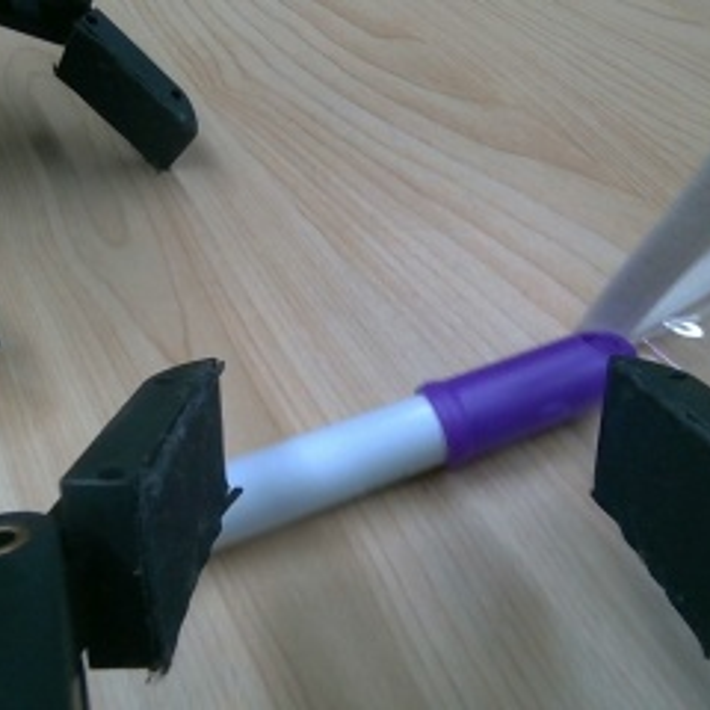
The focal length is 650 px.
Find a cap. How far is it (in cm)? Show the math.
Position in the image: (522, 394)
Endpoints: (521, 354), (546, 430)
Apparent size = √((546 - 521)² + (430 - 354)²) = 80 px
Physical size ≈ 1.6 cm
Distance from the camera = focal length · physical size / apparent size = 650 · 1.6 / 80 = 13.0 cm
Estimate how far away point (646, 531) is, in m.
0.084
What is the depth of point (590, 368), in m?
0.128
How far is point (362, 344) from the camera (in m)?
0.152
